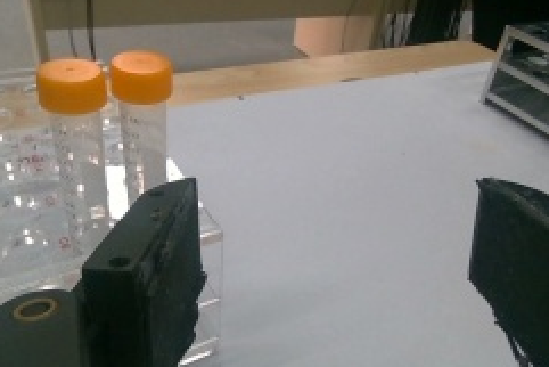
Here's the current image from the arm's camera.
Set the gripper width for the orange cap at pixel [140, 69]: how wide is it? I need it in centimetres. Just the number.
2.0
depth of the orange cap at pixel [140, 69]
I need it in centimetres. Just the number.
16.4
